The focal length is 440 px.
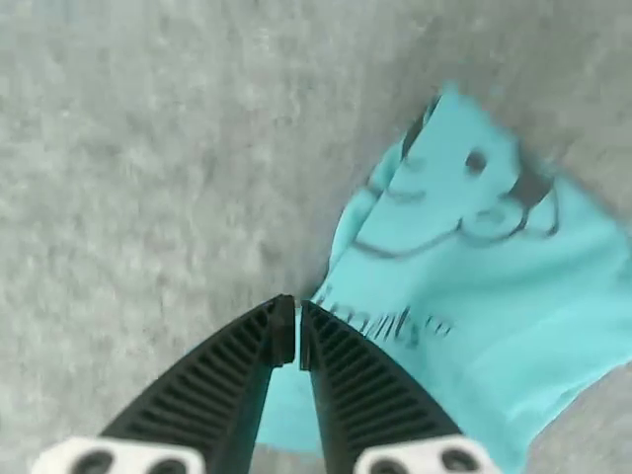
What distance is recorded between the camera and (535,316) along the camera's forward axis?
0.673 feet

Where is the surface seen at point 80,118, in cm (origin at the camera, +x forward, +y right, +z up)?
(19.0, -10.4, 5.0)

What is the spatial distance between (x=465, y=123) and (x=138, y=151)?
14.0 centimetres

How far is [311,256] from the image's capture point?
209mm

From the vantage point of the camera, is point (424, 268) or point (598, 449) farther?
point (598, 449)

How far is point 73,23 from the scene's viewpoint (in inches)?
7.09

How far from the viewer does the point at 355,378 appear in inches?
3.89

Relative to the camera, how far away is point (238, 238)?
0.674 ft

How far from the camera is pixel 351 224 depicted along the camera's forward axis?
0.201 meters

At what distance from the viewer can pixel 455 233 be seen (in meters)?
0.198

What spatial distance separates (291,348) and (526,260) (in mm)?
128

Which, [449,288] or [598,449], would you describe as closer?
[449,288]

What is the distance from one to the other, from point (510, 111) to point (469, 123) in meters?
0.021

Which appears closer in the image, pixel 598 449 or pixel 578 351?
pixel 578 351

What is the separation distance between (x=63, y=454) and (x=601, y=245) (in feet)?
0.695

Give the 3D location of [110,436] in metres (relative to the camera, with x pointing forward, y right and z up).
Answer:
(0.078, -0.037, -0.035)

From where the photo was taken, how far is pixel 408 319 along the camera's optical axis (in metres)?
0.208

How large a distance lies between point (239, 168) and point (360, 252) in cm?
6.6

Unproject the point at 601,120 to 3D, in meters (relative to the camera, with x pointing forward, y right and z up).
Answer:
(0.195, 0.121, 0.051)

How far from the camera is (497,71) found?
18.9 centimetres

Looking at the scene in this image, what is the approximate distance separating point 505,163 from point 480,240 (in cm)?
3.5
